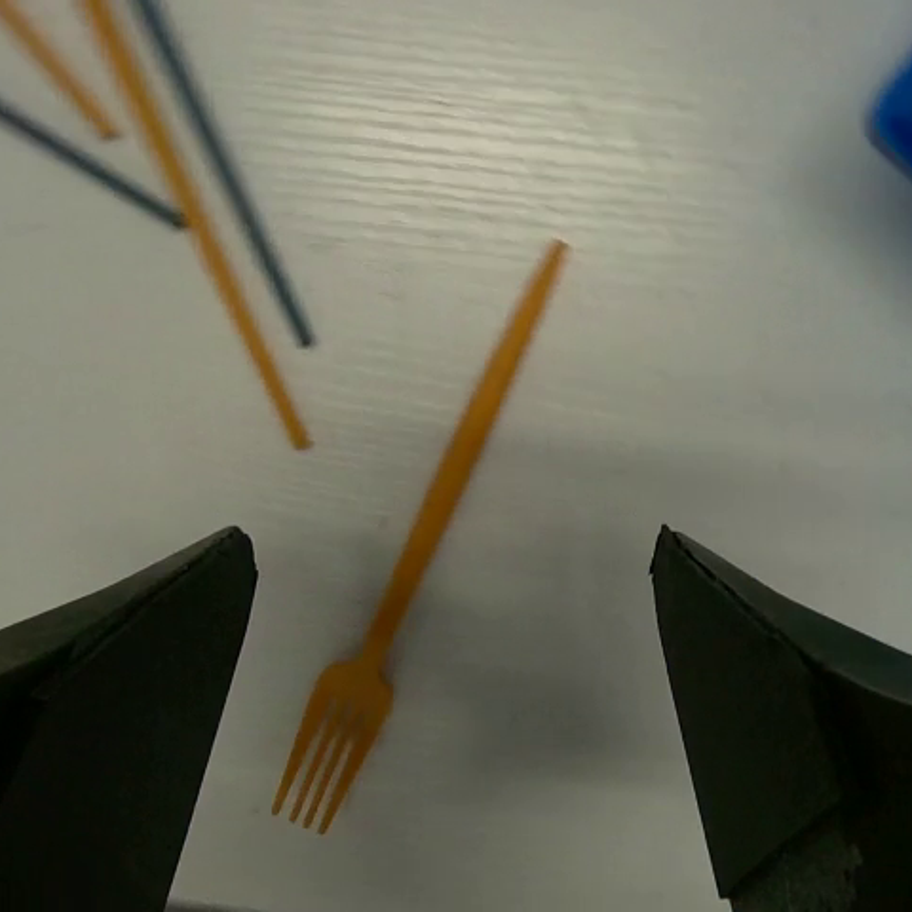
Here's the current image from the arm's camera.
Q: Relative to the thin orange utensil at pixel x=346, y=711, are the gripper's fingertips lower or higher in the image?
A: higher
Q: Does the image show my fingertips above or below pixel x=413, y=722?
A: above
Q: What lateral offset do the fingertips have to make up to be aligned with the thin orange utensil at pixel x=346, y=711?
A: 35 millimetres left
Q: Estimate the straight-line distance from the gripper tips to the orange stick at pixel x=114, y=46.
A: 158 millimetres
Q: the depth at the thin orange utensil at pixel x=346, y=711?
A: 223 millimetres
